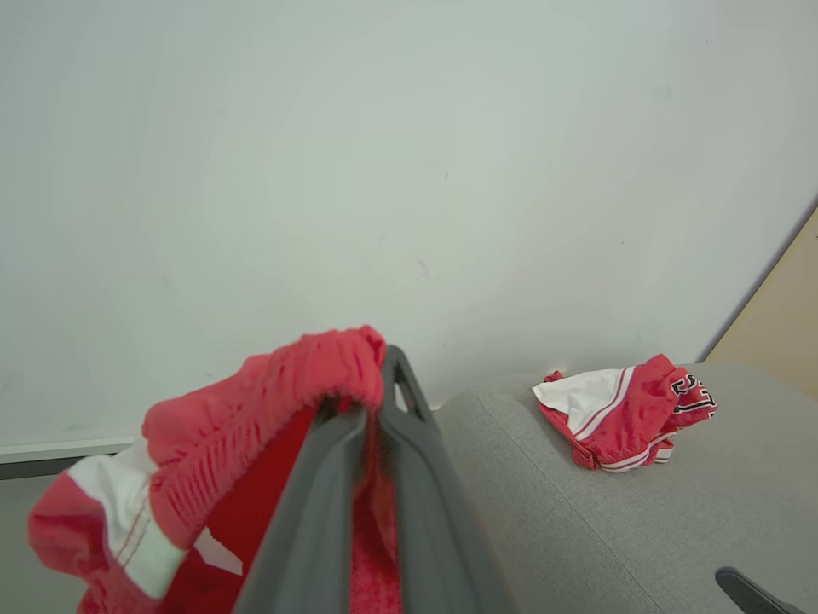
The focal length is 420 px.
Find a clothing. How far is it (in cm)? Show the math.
Pixel: (618, 410)
Edges: (620, 369), (636, 467)
Size in the image = sqrt((636 - 620)**2 + (467 - 369)**2) = 99 px
Physical size ~ 13.9 cm
Depth = focal length * physical size / size in the image = 420 * 13.9 / 99 = 59.0 cm
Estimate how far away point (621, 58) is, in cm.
71.4
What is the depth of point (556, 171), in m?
0.791
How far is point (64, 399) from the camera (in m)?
0.633
